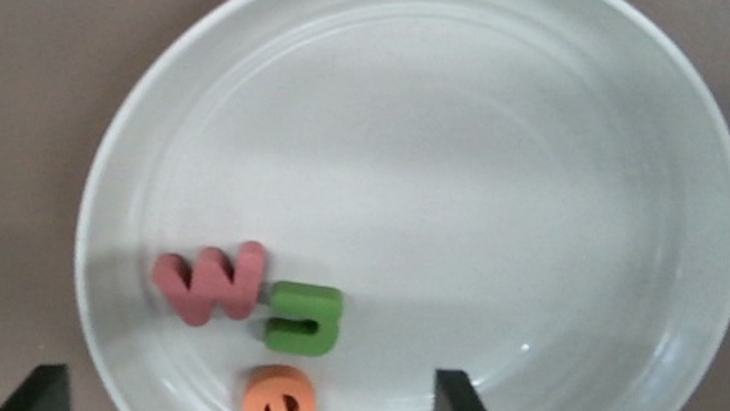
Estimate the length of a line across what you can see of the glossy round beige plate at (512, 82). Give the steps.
Actual span ≈ 19.4 cm
Opposite edges: (87, 342), (728, 134)
Span in the image = sqrt((728 - 87)^2 + (342 - 134)^2) = 674 px
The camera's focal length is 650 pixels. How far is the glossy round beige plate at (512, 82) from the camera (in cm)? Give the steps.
Depth = focal length * actual span / span in the image = 650 * 19.4 / 674 = 18.7 cm
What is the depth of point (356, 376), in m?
0.226
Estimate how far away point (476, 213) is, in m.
0.208
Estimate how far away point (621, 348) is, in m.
0.215
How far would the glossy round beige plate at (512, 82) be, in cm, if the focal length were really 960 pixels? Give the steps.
Depth = focal length * actual span / span in the image = 960 * 19.4 / 674 = 27.6 cm
